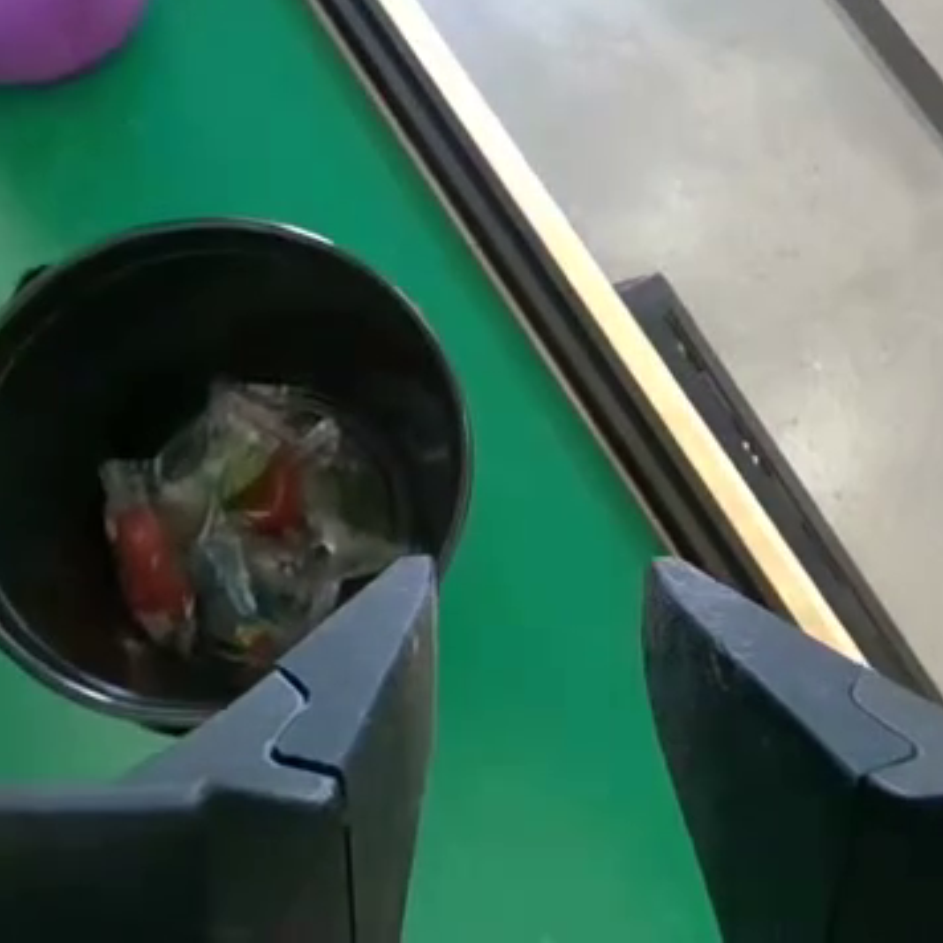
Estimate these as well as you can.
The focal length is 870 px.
Would you need to add to the black bowl @ (197, 303)'s x-coordinate to reach the centre's x?
Answer: yes
Suppose a robot drags the purple bowl @ (14, 38) a little to the left. Relative to the image, is that toward the centre or away from the centre?
Answer: away from the centre
